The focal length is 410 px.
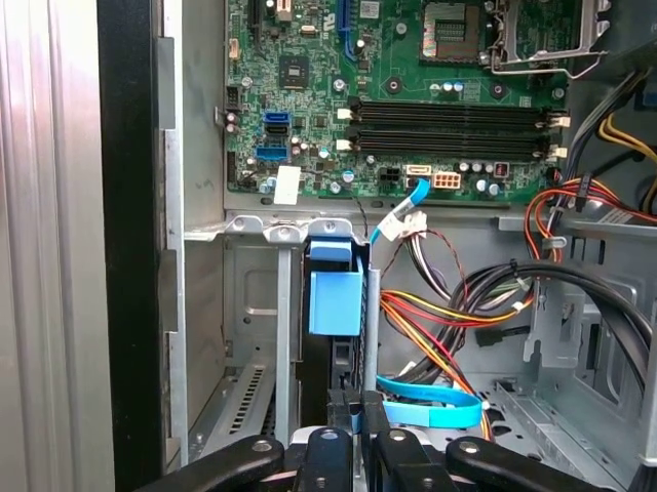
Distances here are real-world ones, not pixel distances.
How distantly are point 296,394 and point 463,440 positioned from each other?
0.089 meters

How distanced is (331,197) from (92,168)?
0.189 metres

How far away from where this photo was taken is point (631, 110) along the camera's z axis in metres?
0.299

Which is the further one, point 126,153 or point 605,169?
point 605,169

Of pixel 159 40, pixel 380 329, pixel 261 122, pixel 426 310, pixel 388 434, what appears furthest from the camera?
pixel 380 329

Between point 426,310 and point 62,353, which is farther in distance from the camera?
point 62,353

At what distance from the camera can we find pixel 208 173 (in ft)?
0.864

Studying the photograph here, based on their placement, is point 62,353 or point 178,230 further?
point 62,353

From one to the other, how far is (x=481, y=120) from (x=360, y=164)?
91mm

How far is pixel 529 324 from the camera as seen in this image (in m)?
0.319

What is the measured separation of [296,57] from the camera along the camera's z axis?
0.286m

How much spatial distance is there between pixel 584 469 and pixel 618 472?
23 millimetres

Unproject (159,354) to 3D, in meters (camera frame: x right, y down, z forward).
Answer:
(-0.063, 0.038, 0.151)

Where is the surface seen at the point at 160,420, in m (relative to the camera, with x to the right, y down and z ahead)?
(-0.064, 0.065, 0.154)

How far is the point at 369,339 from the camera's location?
0.177 meters

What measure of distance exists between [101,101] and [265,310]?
211 millimetres

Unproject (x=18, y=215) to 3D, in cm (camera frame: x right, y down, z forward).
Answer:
(-24.6, -2.9, 31.9)

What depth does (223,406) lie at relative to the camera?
0.263 meters

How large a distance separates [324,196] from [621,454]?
241mm

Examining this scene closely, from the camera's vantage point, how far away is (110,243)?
14.5 cm

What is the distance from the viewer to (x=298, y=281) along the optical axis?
0.172 metres

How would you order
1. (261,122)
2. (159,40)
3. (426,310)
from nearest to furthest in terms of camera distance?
(159,40)
(426,310)
(261,122)

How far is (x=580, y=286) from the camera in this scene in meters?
0.235
